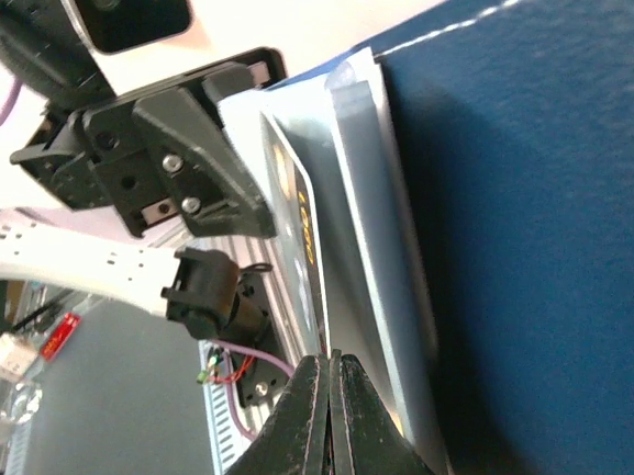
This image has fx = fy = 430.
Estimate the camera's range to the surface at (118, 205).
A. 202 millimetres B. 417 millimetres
A
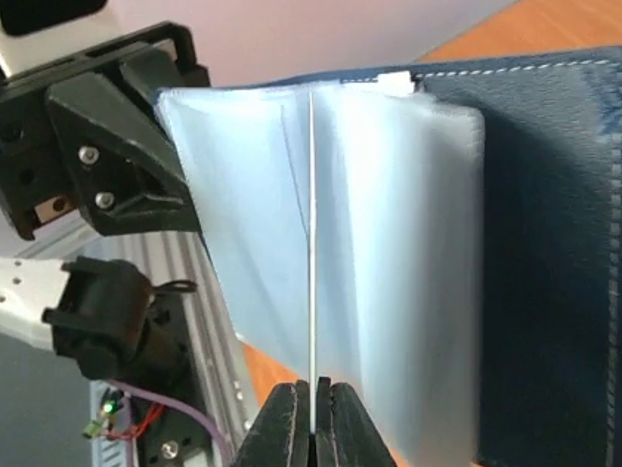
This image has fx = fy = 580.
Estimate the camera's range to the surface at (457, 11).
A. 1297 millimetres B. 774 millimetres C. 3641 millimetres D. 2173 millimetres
B
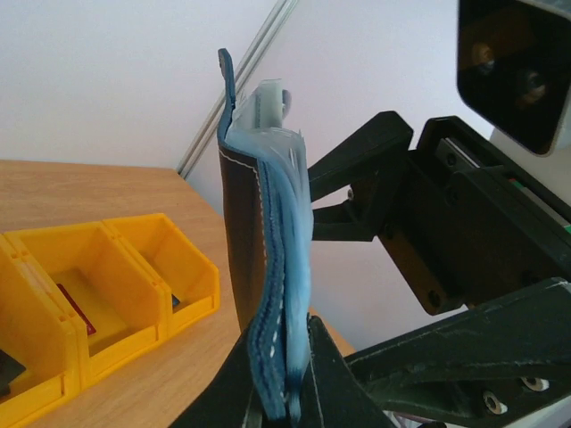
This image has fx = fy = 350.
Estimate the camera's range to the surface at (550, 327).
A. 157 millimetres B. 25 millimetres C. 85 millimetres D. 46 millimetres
C
